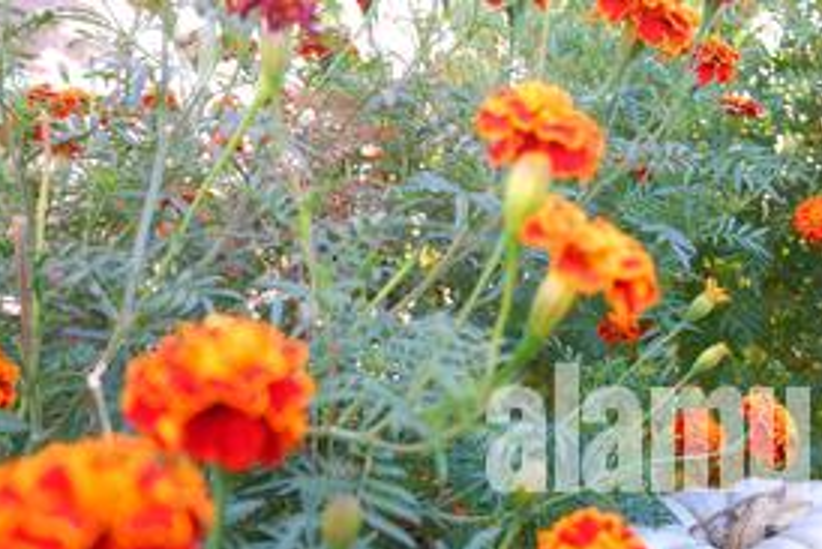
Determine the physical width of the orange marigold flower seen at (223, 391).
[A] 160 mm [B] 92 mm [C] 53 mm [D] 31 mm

[C]

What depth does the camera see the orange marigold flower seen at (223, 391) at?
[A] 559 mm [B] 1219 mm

[A]

